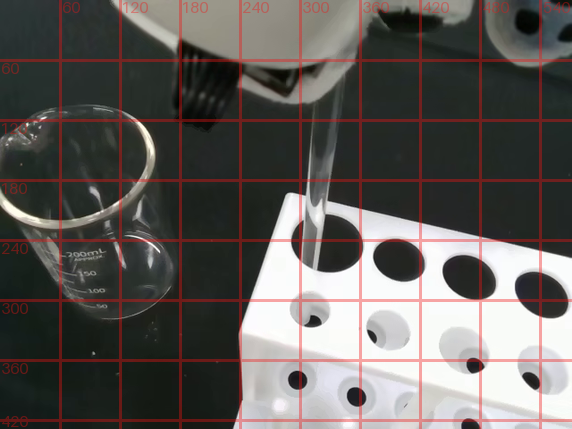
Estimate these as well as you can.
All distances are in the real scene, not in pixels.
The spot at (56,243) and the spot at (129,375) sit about 8.9 centimetres from each other.
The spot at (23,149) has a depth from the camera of 25.5 centimetres.
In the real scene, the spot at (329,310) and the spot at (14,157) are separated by 15.8 centimetres, point to point.
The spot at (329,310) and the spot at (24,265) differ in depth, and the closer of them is the spot at (329,310).
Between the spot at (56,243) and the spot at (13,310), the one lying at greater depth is the spot at (13,310).
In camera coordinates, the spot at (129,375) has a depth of 28.4 centimetres.
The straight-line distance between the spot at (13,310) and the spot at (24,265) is 2.8 centimetres.
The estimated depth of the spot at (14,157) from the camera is 25.0 centimetres.
